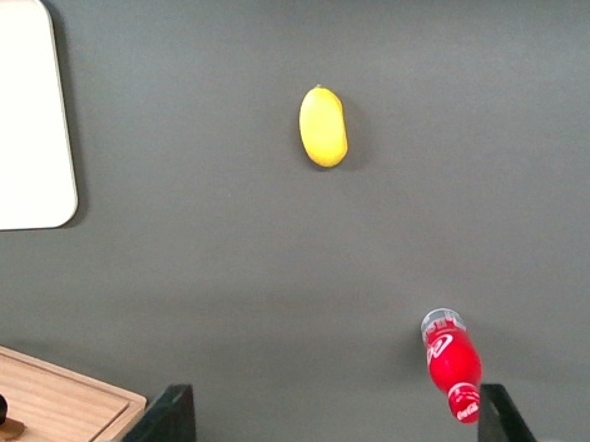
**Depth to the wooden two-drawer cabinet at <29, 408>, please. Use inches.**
20.6 in.

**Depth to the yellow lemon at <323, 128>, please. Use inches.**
20.4 in.

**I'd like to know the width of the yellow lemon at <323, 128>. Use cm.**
5.0 cm.

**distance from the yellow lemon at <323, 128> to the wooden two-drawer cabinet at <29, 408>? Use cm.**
44.5 cm.

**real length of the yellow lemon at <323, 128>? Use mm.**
87 mm.

